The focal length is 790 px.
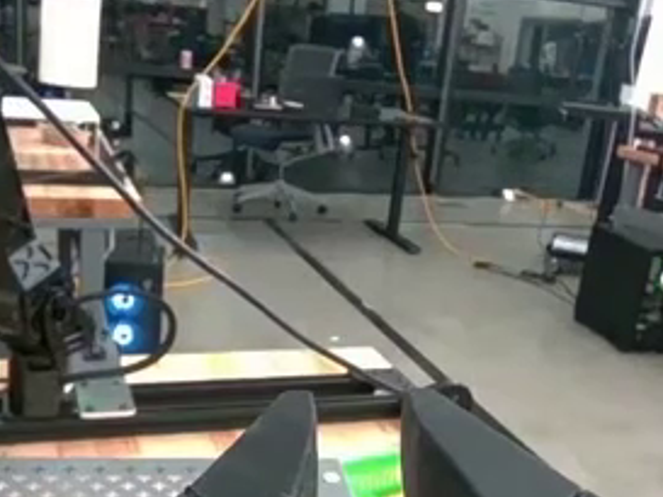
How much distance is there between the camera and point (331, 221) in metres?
5.242

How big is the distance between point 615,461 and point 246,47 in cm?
324.0

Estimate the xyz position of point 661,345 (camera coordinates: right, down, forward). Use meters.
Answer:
(1.456, 0.432, 3.534)

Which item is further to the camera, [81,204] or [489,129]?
[489,129]

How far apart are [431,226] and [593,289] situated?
1.773m

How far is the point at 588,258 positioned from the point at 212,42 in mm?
2482

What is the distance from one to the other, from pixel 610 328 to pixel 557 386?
2.214 ft

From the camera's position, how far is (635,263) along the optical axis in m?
3.476

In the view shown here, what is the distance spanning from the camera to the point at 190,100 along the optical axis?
14.006 feet

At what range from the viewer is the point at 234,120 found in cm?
449.4

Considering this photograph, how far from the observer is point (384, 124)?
15.596ft

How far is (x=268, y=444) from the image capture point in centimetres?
8.5

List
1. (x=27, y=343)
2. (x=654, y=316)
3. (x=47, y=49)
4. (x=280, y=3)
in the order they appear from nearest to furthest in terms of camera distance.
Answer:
(x=27, y=343) < (x=47, y=49) < (x=654, y=316) < (x=280, y=3)

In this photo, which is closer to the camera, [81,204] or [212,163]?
[81,204]

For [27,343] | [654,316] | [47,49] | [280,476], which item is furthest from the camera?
[654,316]

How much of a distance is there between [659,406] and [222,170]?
3015 millimetres

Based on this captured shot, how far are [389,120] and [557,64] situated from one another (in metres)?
1.458

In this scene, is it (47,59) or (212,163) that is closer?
(47,59)

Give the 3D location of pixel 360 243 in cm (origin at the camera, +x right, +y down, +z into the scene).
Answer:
(16.9, -2.5, 480.5)

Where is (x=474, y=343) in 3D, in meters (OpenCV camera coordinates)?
(0.613, 0.411, 3.428)

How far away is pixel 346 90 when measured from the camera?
15.564ft

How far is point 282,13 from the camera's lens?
4.858m

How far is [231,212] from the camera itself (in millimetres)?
5110
